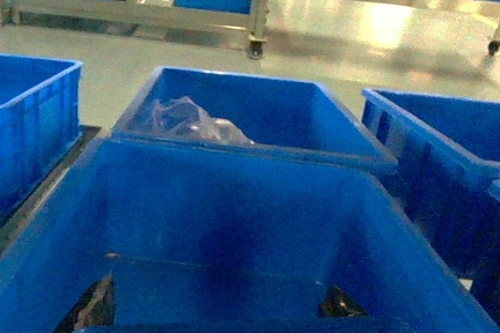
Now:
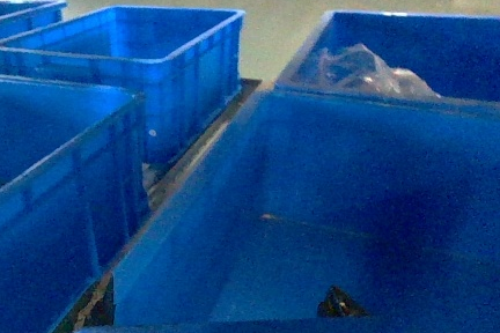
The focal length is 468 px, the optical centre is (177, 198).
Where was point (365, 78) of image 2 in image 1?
[192, 126]
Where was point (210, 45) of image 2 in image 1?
[49, 93]
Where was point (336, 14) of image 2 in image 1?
[165, 69]
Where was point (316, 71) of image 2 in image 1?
[149, 119]
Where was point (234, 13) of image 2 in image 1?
[72, 63]
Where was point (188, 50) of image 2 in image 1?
[27, 97]
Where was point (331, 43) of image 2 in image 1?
[162, 95]
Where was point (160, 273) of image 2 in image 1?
[7, 313]
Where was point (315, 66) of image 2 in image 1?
[148, 115]
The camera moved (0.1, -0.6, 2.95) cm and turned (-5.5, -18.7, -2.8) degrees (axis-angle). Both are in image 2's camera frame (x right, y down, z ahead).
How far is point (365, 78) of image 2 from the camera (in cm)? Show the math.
Match in image 1: (192, 126)
Lens distortion: small
Corrected for the turn = (192, 126) rotated by (5.5, 18.7, 2.8) degrees = (360, 77)
Disparity in x = 360 - 365 = -5 px, too small to triangulate
Estimated depth ≈ 66.1 cm
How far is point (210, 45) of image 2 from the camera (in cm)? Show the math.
Match in image 1: (49, 93)
Lens distortion: small
Corrected for the turn = (49, 93) rotated by (5.5, 18.7, 2.8) degrees = (210, 46)
Disparity in y = 46 - 45 = 1 px, too small to triangulate
Estimated depth ≈ 78.0 cm
